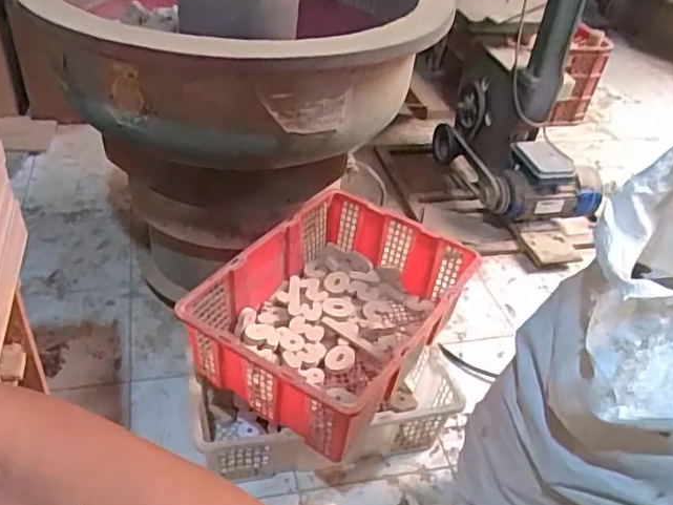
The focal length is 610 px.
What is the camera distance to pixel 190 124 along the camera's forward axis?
932mm

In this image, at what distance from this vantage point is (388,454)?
1.17 metres

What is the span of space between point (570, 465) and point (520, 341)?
18.0cm

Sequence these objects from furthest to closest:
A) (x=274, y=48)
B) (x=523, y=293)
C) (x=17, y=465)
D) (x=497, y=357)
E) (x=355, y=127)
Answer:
(x=523, y=293) → (x=497, y=357) → (x=355, y=127) → (x=274, y=48) → (x=17, y=465)

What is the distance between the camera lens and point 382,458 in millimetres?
1169

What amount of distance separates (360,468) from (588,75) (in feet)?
5.50

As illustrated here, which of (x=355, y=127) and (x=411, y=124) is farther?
(x=411, y=124)

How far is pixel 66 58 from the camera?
98.6 cm

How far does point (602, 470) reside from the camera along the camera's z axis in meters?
0.75

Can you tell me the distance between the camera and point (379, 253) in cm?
126.1

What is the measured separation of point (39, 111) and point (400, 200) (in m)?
1.35

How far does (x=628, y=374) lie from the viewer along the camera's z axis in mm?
656

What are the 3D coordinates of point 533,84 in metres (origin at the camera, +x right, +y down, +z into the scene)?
(0.491, -0.419, 1.542)

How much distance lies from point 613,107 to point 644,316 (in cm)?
215.5

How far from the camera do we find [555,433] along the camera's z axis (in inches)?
30.53

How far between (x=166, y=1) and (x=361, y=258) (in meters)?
0.76

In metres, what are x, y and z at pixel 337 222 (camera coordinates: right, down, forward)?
(0.001, -0.066, 1.310)

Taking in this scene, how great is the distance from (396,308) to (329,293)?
0.14 m

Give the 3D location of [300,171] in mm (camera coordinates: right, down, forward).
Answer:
(-68, -153, 1145)

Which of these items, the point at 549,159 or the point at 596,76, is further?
the point at 596,76

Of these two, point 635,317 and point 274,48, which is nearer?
point 635,317

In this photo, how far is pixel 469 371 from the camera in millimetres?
1413

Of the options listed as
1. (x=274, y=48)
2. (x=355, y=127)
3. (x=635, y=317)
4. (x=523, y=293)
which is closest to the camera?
(x=635, y=317)
